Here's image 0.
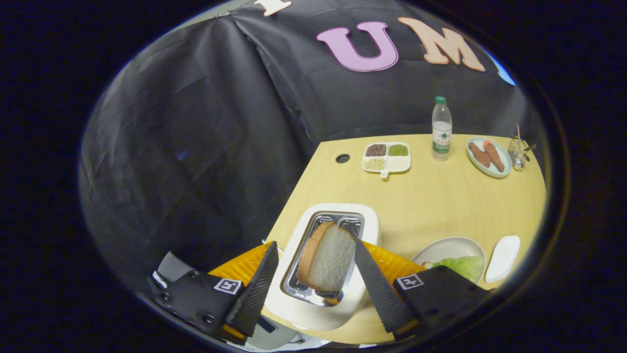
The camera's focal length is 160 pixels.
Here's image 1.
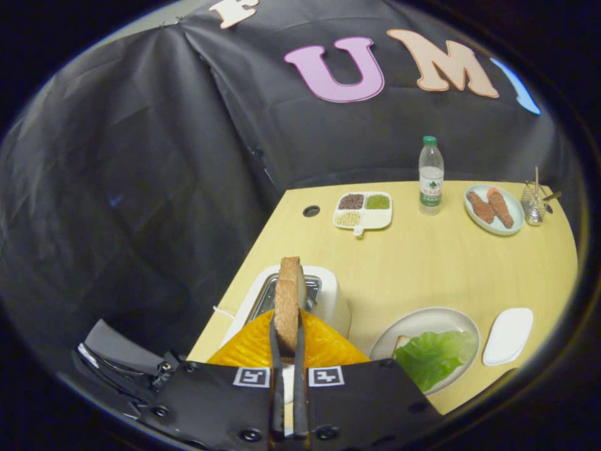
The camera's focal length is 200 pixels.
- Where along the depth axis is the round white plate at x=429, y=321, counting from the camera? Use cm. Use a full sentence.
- The camera depth at the round white plate at x=429, y=321 is 26.8 cm.
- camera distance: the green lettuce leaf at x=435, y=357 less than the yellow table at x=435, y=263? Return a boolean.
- True
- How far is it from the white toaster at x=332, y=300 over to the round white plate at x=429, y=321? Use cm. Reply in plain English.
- Straight-line distance, the white toaster at x=332, y=300 to the round white plate at x=429, y=321: 21.6 cm.
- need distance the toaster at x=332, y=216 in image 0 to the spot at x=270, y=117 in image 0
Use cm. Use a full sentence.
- As the crow flies, the toaster at x=332, y=216 in image 0 to the spot at x=270, y=117 in image 0 is 61.9 cm.
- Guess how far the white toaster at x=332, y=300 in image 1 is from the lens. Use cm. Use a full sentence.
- The white toaster at x=332, y=300 in image 1 has a depth from the camera of 21.7 cm.
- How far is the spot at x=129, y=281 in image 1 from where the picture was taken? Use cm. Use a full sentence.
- The distance between the lens and the spot at x=129, y=281 in image 1 is 46.9 cm.
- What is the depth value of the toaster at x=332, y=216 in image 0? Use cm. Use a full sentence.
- The toaster at x=332, y=216 in image 0 has a depth from the camera of 22.5 cm.
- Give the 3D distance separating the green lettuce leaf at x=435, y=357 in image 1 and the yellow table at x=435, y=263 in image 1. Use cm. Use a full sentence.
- In the real scene, the green lettuce leaf at x=435, y=357 in image 1 and the yellow table at x=435, y=263 in image 1 are separated by 23.2 cm, point to point.
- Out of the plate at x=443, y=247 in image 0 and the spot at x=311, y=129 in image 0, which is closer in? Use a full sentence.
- Looking at the plate at x=443, y=247 in image 0 and the spot at x=311, y=129 in image 0, the camera sits closer to the plate at x=443, y=247 in image 0.
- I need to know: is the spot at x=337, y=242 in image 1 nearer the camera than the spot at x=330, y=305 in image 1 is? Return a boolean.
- False
